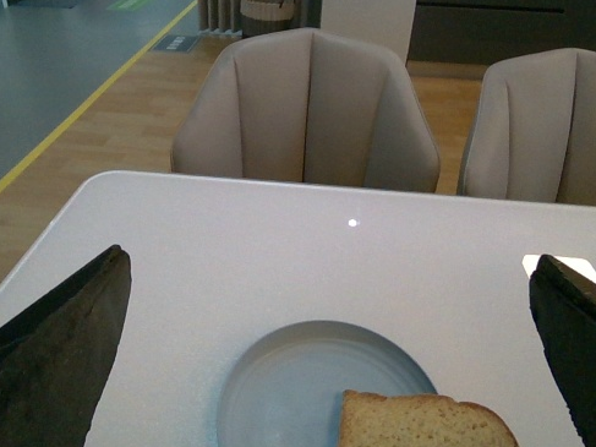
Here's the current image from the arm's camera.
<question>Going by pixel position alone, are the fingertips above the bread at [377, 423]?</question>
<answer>Yes</answer>
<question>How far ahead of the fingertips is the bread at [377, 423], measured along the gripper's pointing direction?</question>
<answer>About 0.160 m</answer>
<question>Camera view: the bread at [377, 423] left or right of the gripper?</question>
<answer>Right</answer>
